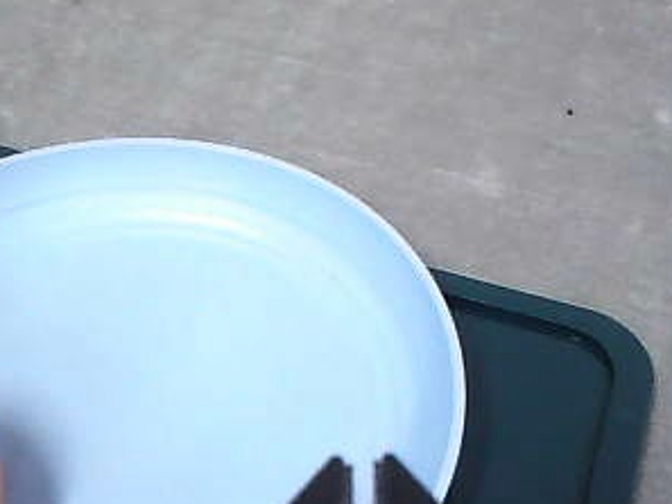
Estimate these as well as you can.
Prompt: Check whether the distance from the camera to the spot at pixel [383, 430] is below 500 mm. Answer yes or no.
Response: Yes

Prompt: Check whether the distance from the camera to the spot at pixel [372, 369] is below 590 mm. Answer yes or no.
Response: Yes

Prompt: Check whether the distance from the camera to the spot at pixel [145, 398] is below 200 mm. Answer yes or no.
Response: No

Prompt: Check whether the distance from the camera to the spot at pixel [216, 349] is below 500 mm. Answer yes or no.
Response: Yes

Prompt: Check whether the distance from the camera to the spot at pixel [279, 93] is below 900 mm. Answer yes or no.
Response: Yes

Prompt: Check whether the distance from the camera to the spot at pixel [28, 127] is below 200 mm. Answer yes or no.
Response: No

